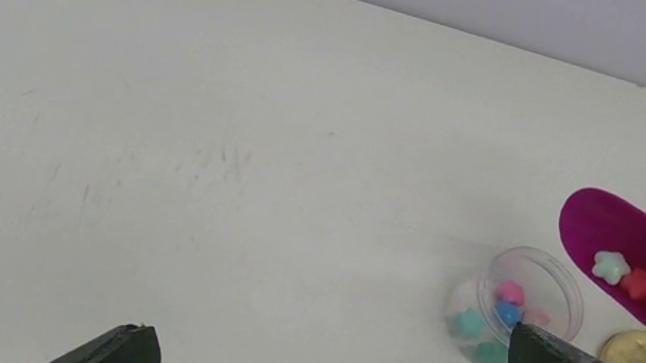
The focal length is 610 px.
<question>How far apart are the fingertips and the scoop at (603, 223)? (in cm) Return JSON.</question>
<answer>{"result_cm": 32.3}</answer>
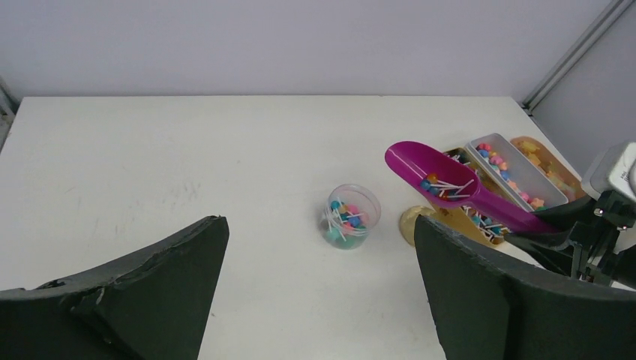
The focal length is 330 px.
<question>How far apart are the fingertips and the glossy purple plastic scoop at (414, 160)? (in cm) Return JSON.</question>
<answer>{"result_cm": 30.2}</answer>
